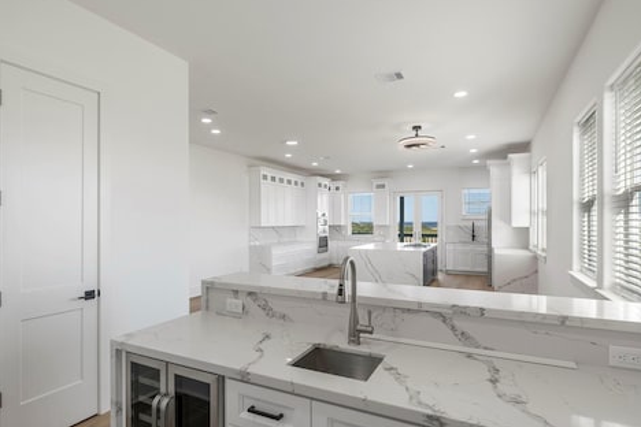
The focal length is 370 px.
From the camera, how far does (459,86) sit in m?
3.92

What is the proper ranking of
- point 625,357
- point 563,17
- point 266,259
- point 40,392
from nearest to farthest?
point 625,357 < point 40,392 < point 563,17 < point 266,259

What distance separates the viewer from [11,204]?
203 centimetres

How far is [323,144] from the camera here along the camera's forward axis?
6704mm

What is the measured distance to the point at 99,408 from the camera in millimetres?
2504

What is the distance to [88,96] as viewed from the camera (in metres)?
2.44

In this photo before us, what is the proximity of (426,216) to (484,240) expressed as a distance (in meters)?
1.50

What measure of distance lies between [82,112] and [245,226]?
18.6 ft

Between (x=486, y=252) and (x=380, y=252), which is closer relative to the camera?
(x=380, y=252)

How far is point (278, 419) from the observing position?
1.24 m

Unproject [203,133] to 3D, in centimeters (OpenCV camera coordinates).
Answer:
(-188, -128, 581)

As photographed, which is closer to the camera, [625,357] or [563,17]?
[625,357]

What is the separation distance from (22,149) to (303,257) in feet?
24.1

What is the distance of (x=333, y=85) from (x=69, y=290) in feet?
9.72

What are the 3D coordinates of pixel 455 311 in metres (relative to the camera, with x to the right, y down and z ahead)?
(0.56, 0.41, 1.56)

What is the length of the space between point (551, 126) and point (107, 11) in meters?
4.64

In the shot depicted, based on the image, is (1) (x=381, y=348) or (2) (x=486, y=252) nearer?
(1) (x=381, y=348)

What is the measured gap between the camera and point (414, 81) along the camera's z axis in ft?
12.3

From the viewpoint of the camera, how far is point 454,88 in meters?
3.95

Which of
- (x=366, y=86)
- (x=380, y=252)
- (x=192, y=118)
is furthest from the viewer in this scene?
(x=380, y=252)

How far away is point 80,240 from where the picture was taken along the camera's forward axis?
2380mm

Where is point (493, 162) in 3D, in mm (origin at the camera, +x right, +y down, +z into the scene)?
(3287, -980, 7210)

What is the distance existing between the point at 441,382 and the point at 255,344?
0.77 metres
